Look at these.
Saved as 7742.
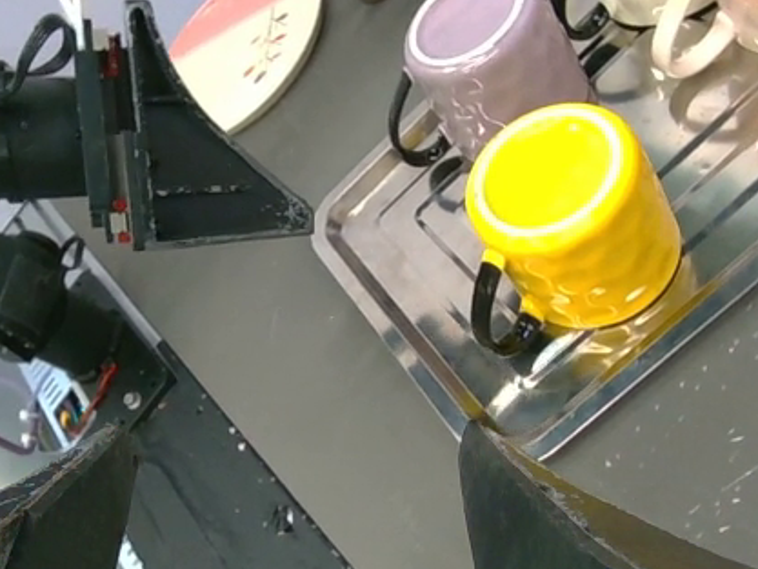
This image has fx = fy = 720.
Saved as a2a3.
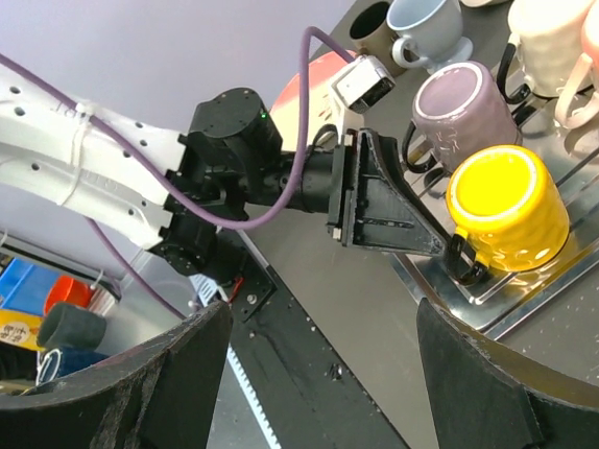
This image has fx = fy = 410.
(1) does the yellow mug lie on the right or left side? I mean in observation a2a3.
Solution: right
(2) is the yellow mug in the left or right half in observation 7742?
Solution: right
